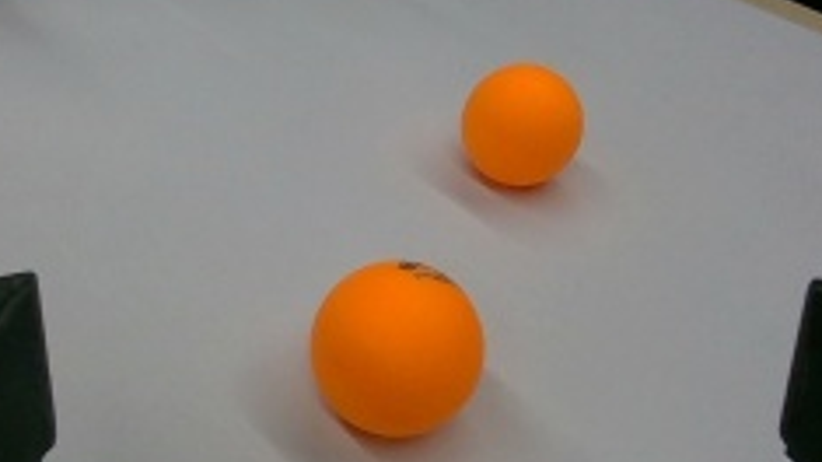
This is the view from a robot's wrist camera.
distance camera the orange ball seen at (397, 327)
Answer: 16.0cm
teleop here, will the orange ball seen at (397, 327) fit between the pads at 9cm open? Answer yes or no.
Answer: Yes
